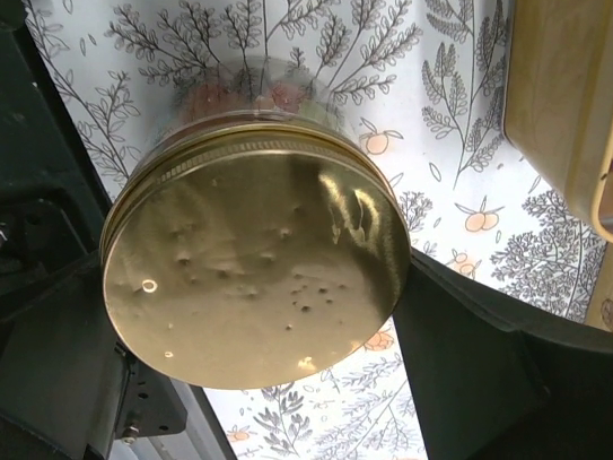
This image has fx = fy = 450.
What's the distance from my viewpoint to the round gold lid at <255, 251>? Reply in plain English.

By my estimate, the round gold lid at <255, 251> is 11.1 cm from the camera.

